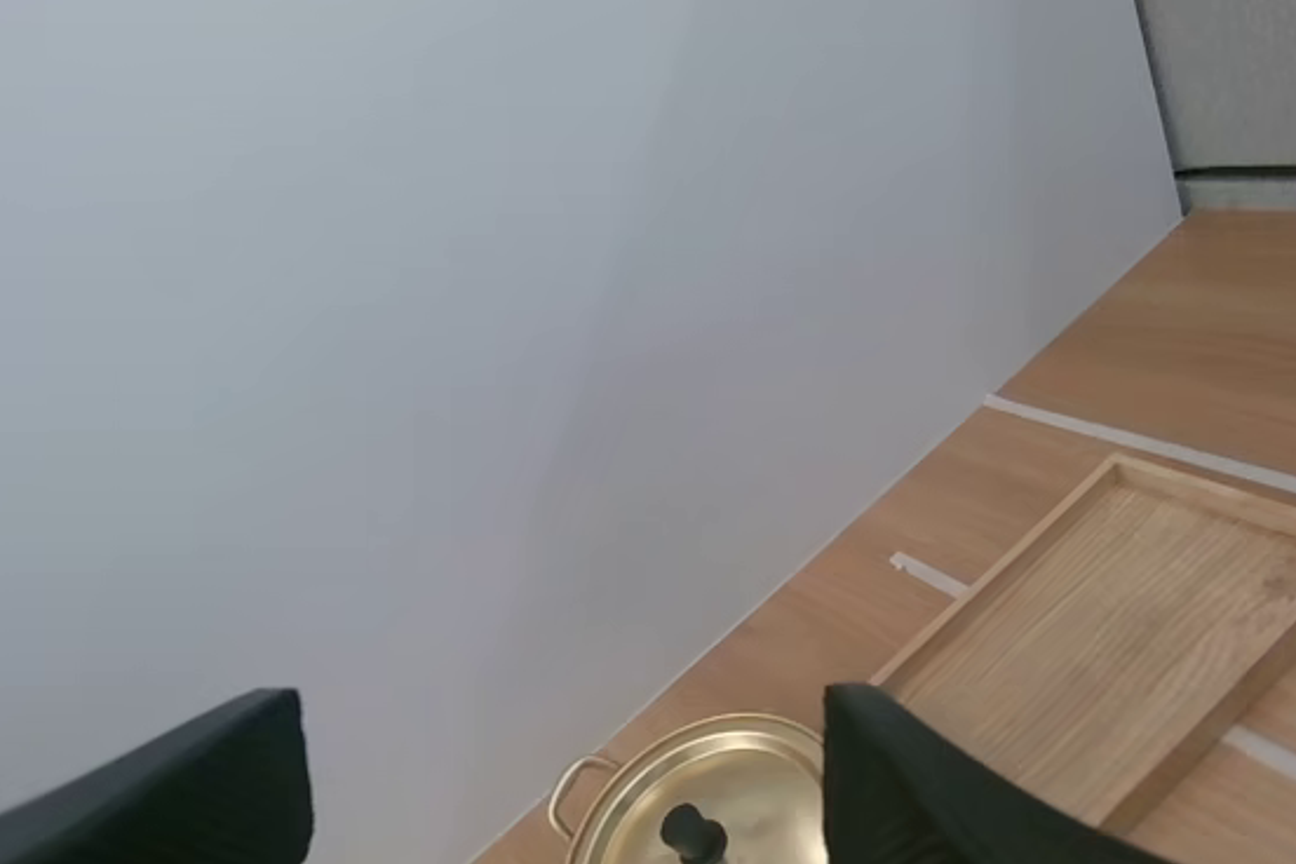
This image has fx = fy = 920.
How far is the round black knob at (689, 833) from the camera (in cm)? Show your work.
Actual span ≈ 3.5 cm
Edge pixels: (668, 812), (718, 862)
Span in pixels = √((718 − 668)² + (862 − 812)²) = 71 px
Distance from the camera = focal length × actual span ÷ span in pixels = 920 × 3.5 ÷ 71 = 45.4 cm
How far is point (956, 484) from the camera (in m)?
0.68
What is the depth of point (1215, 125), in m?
0.72
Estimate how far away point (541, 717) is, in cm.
63.3
